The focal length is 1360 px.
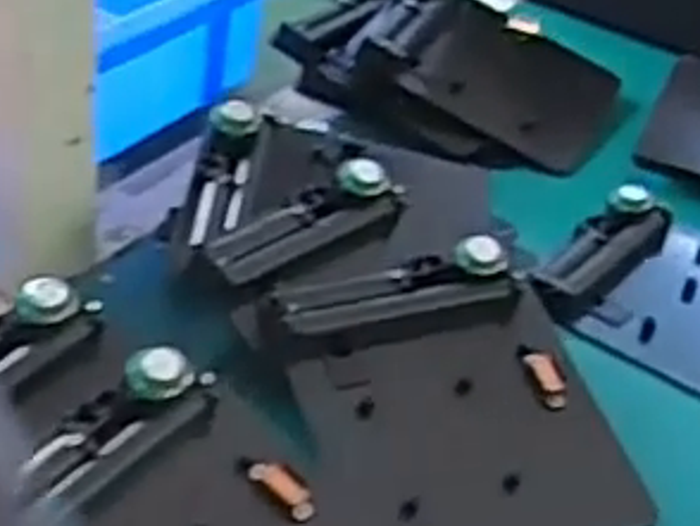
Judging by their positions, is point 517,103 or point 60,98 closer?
point 60,98

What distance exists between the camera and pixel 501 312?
543 mm

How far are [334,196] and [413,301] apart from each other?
0.204 ft

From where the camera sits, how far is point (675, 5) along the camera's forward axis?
2.687 feet

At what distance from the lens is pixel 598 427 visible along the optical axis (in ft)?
1.70

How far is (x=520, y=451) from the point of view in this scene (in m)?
0.51

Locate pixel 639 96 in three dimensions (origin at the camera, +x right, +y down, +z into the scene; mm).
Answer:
(163, -94, 756)

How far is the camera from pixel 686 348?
0.59 m

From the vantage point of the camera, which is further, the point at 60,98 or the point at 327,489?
the point at 60,98

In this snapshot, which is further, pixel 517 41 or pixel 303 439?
pixel 517 41

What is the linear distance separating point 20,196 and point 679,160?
34.8 centimetres

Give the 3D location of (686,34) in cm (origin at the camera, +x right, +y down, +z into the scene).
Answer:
(20.6, -14.0, 82.0)

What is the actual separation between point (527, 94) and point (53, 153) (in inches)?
12.09

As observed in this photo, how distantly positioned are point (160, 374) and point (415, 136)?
297mm

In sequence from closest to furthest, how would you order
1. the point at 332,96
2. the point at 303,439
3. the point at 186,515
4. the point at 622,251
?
the point at 186,515 < the point at 303,439 < the point at 622,251 < the point at 332,96

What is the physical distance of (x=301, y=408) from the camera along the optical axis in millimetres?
498

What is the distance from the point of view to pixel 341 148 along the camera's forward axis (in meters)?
0.62

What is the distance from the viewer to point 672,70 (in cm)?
77.4

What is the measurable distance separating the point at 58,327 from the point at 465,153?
0.967 ft

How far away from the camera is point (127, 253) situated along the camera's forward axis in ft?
2.00

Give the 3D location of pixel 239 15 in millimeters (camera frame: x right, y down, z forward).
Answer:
(-58, -130, 706)

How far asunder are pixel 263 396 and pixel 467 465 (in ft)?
0.26

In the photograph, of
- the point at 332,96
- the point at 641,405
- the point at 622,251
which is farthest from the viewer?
the point at 332,96
